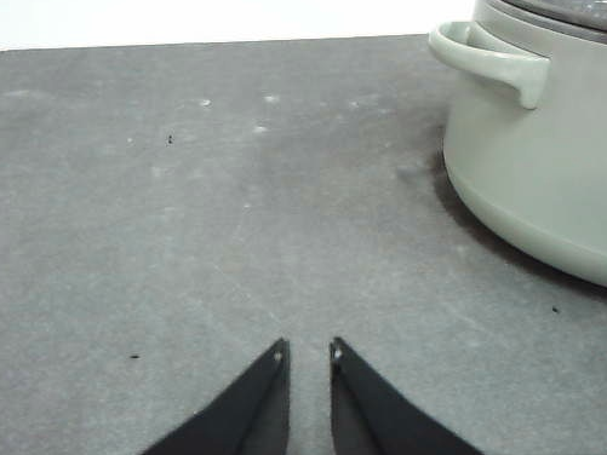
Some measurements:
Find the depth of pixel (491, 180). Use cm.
Roughly 30.7 cm.
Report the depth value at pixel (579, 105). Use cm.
Roughly 25.0 cm.
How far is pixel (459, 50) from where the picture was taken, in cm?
Roughly 26.6 cm.
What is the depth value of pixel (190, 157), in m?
Roughly 0.439 m.
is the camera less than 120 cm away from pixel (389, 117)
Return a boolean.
True
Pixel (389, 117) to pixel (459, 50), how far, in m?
Roughly 0.239 m.
